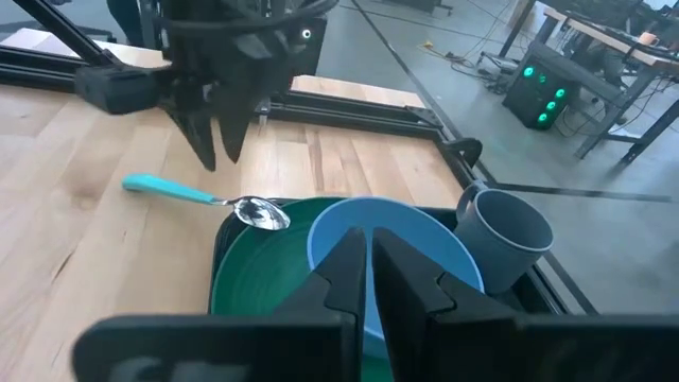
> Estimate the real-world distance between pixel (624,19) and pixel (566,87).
Approx. 0.74 m
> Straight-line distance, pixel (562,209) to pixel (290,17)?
Approx. 2.39 m
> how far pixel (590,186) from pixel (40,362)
Approx. 3.01 m
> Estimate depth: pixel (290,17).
Approx. 0.24 m
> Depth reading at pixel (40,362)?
Approx. 0.24 m
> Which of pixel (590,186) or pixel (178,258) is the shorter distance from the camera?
Pixel (178,258)
